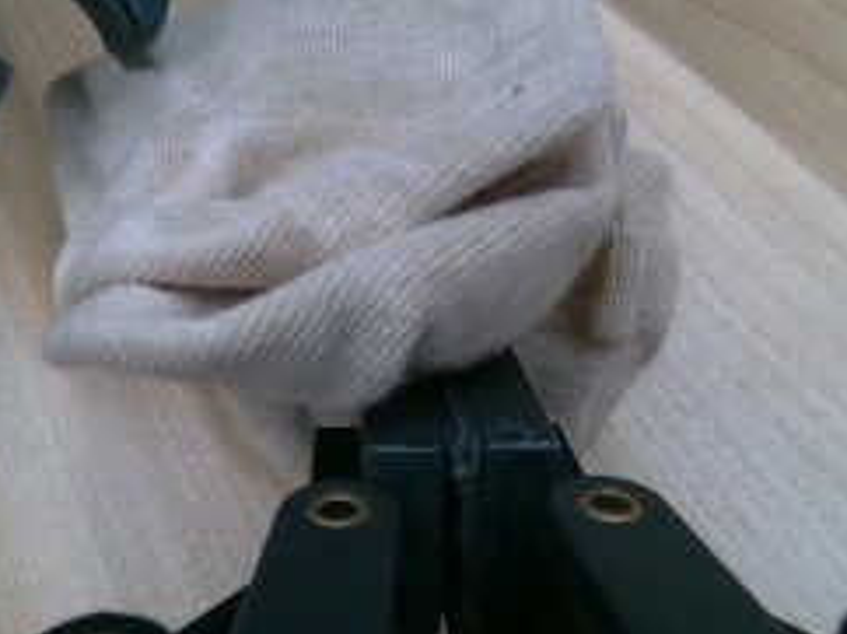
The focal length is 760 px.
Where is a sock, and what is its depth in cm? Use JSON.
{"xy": [358, 211], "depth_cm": 7.9}
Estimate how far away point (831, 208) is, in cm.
12.1
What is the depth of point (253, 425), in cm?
11.1
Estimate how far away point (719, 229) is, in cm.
12.3
